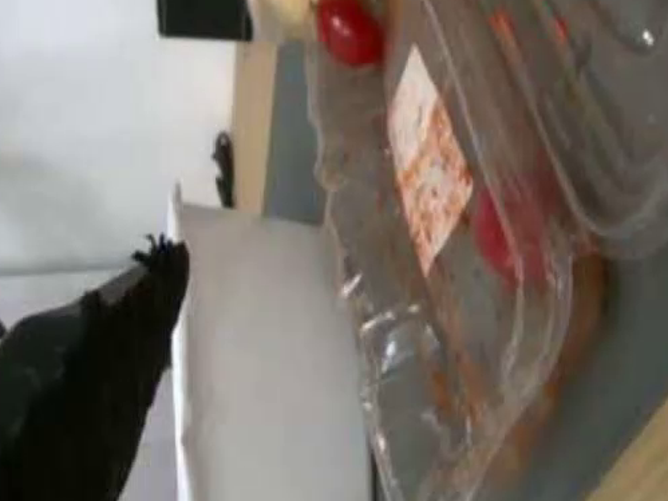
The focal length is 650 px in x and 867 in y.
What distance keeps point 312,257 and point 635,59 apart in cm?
24.7

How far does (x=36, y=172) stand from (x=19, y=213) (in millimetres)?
69

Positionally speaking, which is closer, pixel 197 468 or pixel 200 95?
pixel 197 468

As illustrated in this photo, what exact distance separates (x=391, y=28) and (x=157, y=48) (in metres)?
0.640

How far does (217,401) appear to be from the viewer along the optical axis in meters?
0.303

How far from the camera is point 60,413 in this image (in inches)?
3.51

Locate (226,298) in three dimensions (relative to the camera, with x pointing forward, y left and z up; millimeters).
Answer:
(328, 51, -17)

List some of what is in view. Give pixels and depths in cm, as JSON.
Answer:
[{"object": "tray", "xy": [462, 185], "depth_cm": 21.4}]

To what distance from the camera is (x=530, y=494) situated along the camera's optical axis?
0.627ft

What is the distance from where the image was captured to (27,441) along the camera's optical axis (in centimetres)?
8.2

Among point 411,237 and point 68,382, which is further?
point 411,237

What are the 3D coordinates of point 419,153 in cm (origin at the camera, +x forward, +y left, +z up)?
(24.6, -3.3, 2.8)

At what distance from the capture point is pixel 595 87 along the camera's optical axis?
0.153 m

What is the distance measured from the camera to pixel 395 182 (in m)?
0.266

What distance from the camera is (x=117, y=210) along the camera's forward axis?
1.006m

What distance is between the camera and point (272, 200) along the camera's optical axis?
61.6 cm

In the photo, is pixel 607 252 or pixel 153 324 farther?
pixel 607 252

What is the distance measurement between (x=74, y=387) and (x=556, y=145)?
0.125 m
